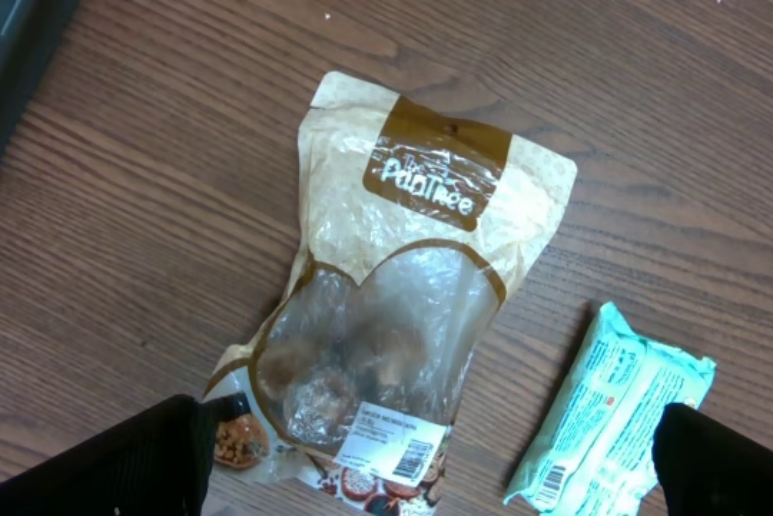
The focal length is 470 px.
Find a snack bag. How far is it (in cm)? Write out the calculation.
Pixel: (435, 194)
Opposite edges: (317, 487), (450, 119)
Size in the image = √((450 − 317)² + (487 − 119)²) = 391 px
True size ≈ 20.8 cm
Distance = focal length × true size / size in the image = 470 × 20.8 / 391 = 25.0 cm
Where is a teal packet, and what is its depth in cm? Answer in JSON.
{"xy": [586, 475], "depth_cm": 26.3}
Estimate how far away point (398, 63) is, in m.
0.27
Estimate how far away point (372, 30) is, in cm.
26.9
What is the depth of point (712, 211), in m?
0.29
